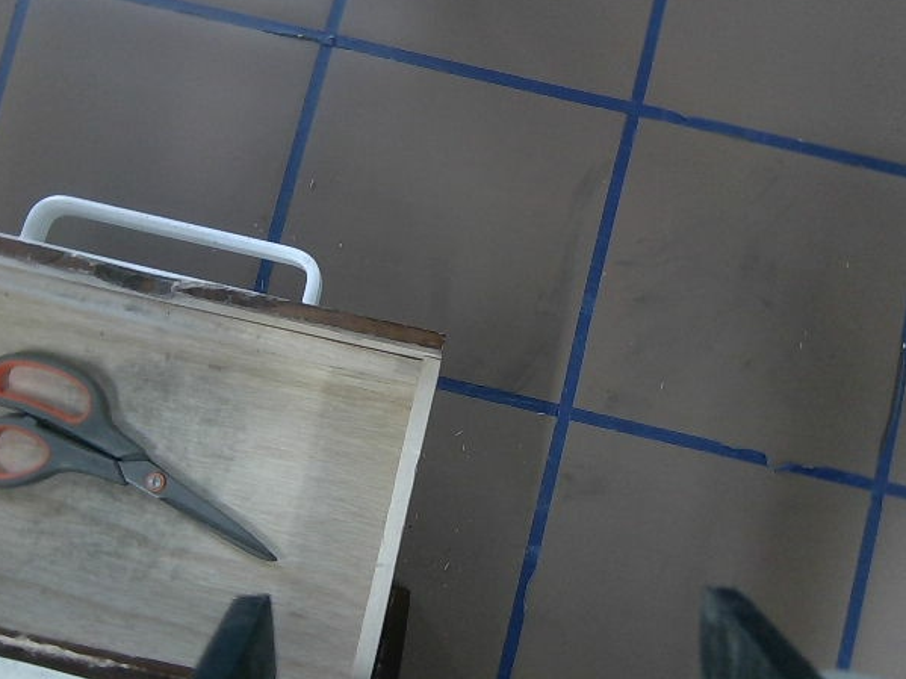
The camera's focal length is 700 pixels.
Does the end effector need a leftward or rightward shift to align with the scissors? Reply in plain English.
With the gripper as reference, the scissors sits to the left.
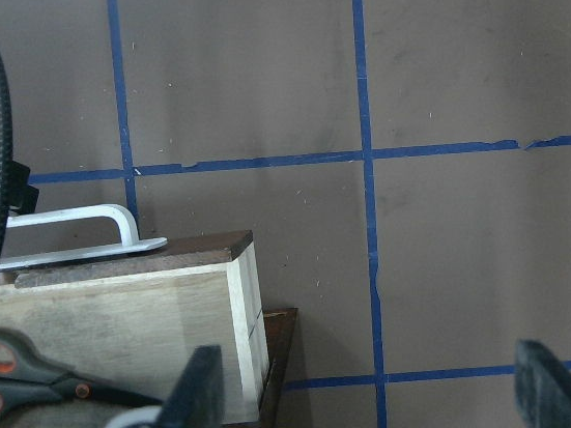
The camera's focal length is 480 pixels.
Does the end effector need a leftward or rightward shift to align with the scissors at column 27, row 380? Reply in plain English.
With the gripper as reference, the scissors at column 27, row 380 sits to the left.
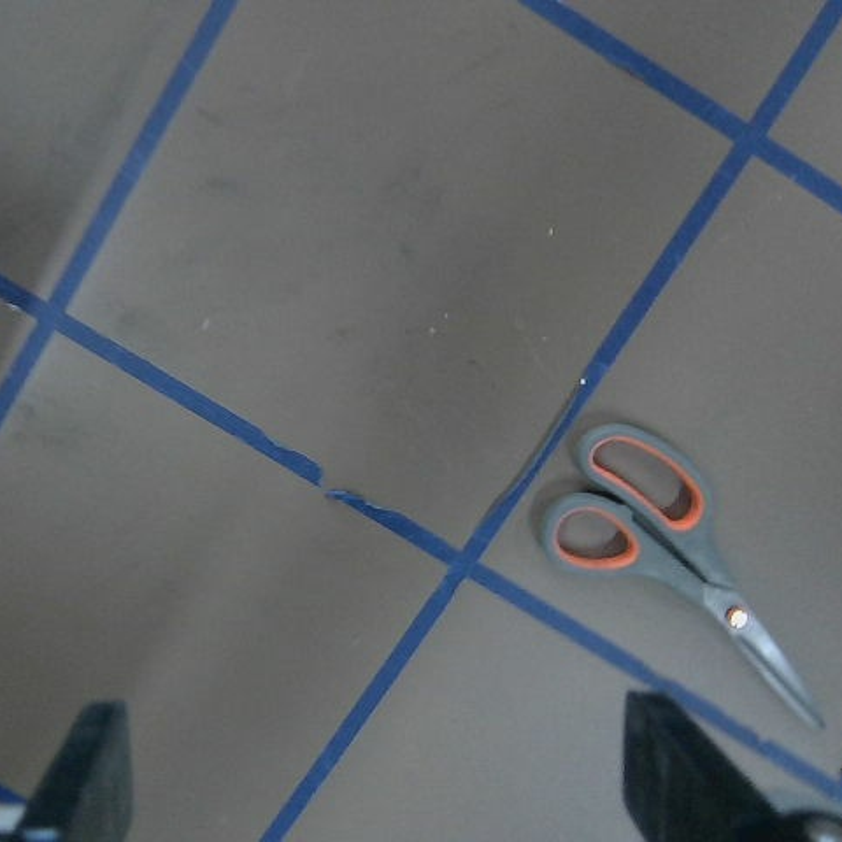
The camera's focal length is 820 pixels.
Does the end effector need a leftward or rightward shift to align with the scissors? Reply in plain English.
With the gripper as reference, the scissors sits to the right.
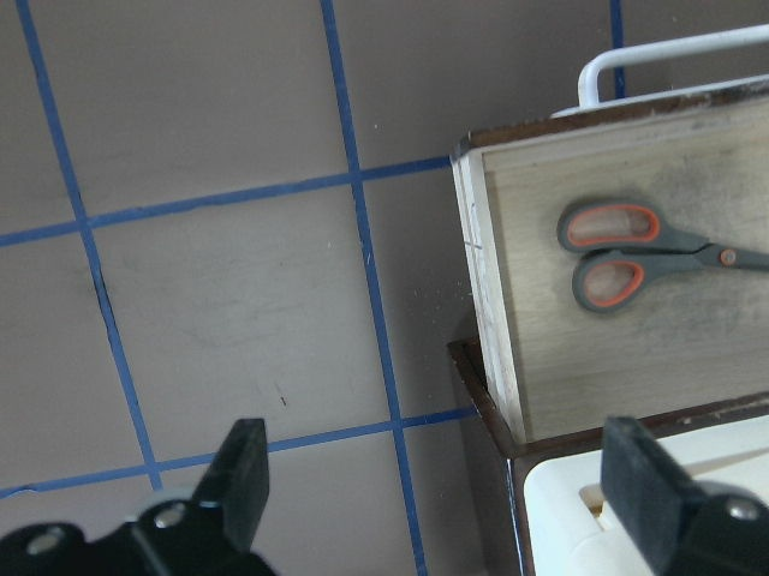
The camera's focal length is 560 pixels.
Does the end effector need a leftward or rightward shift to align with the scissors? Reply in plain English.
With the gripper as reference, the scissors sits to the right.
